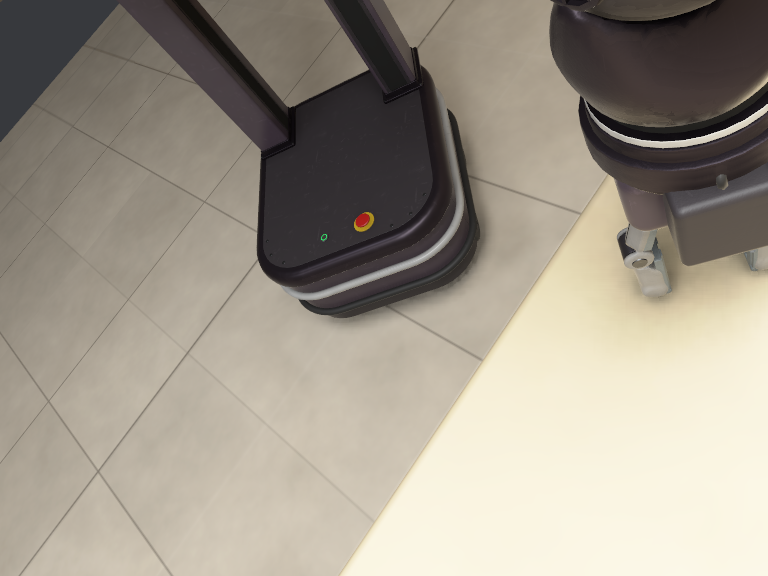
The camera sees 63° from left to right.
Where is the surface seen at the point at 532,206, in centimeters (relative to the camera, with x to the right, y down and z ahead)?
(34.9, -19.1, 148.0)

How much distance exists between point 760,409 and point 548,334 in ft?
0.329

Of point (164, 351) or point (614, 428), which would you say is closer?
point (614, 428)

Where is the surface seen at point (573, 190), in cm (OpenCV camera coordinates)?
(43.5, -22.4, 144.7)

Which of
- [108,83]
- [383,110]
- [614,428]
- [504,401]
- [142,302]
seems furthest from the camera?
[108,83]

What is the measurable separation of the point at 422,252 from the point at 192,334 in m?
0.832

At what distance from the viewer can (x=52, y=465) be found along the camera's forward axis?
1.840m

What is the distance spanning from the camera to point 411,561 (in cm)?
30.8

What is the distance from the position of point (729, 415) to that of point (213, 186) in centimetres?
202.8

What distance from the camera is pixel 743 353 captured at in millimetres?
282

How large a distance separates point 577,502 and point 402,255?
1.056 m

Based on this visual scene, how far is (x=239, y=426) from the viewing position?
1.580 meters

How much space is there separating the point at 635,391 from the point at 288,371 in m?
1.352

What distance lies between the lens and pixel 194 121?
2.385 meters

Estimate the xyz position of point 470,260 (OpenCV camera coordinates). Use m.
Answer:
(0.198, -0.063, 1.440)

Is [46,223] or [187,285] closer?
[187,285]

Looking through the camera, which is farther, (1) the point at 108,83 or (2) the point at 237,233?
(1) the point at 108,83

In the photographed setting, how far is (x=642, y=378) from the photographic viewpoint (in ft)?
0.977

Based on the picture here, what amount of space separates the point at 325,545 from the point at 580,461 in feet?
3.755

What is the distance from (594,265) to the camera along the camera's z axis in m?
0.337

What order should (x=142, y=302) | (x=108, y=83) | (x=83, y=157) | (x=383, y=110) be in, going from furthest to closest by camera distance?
(x=108, y=83) → (x=83, y=157) → (x=142, y=302) → (x=383, y=110)

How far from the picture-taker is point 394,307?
1529 millimetres

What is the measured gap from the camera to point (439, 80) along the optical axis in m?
1.843
